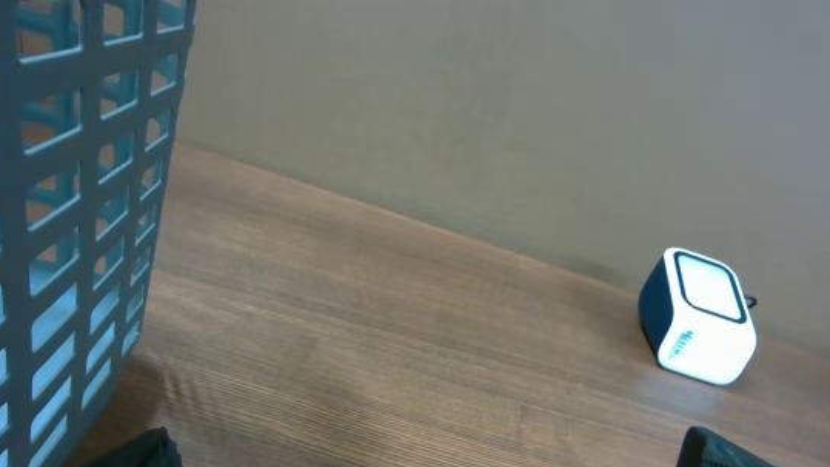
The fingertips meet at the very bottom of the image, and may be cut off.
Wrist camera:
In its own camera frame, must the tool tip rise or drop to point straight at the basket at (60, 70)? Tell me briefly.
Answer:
That's a move up.
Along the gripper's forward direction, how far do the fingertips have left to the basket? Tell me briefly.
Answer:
The basket: 68 millimeters.
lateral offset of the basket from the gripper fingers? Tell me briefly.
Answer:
Looks like 95 millimeters to the left.
